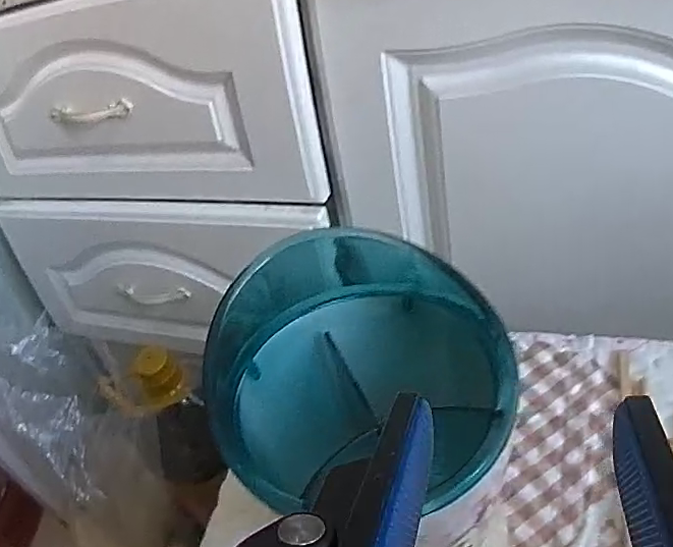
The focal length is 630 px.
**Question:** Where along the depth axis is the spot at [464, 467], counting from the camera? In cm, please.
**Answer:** approximately 21.2 cm

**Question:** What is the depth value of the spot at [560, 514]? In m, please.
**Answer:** approximately 0.296 m

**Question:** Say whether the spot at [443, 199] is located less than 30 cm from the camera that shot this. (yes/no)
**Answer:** no

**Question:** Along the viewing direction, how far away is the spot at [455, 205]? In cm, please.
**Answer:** approximately 54.7 cm

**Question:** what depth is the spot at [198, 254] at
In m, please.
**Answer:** approximately 0.640 m

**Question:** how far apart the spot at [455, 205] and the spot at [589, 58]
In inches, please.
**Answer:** approximately 7.1 in

